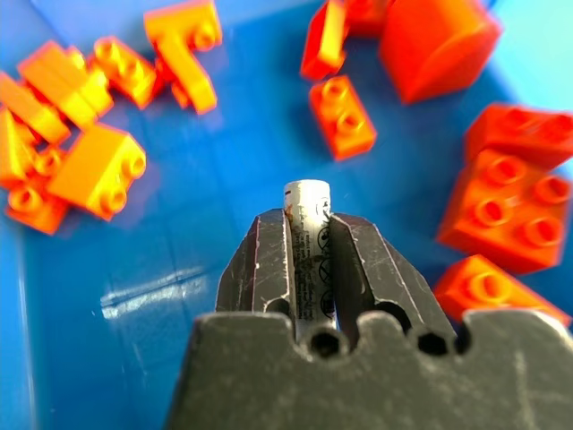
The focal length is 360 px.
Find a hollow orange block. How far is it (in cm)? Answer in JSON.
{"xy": [439, 42], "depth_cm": 13.3}
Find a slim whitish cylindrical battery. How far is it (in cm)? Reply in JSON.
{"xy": [307, 197], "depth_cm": 9.5}
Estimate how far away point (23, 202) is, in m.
0.14
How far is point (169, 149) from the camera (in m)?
0.16
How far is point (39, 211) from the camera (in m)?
0.14
